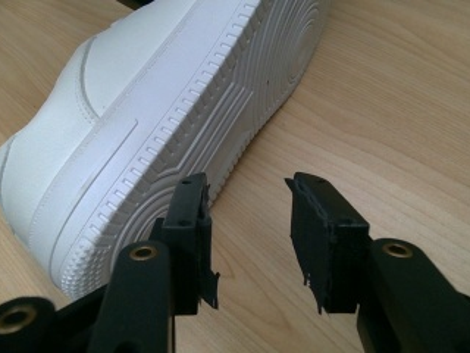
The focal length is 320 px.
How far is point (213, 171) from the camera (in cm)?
17.5
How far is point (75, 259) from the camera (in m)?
0.123
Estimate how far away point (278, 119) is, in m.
0.229
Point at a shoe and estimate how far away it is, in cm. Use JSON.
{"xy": [176, 83], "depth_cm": 13.8}
